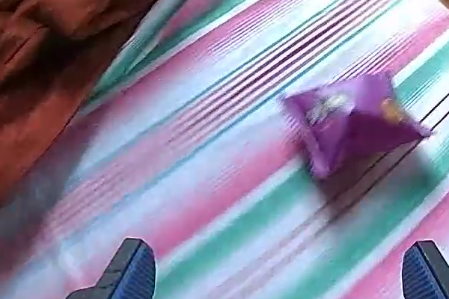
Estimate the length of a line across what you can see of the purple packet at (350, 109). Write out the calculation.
Physical size ≈ 4.3 cm
Opposite edges: (339, 82), (371, 158)
Apparent size = √((371 - 339)² + (158 - 82)²) = 82 px
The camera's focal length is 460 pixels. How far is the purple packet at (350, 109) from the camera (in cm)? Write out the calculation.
Depth = focal length × physical size / apparent size = 460 × 4.3 / 82 = 24.1 cm
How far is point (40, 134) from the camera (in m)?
0.25
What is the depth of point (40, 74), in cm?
26.9
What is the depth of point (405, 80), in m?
0.26
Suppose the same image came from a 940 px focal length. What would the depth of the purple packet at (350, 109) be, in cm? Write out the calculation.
Depth = focal length × physical size / apparent size = 940 × 4.3 / 82 = 49.3 cm
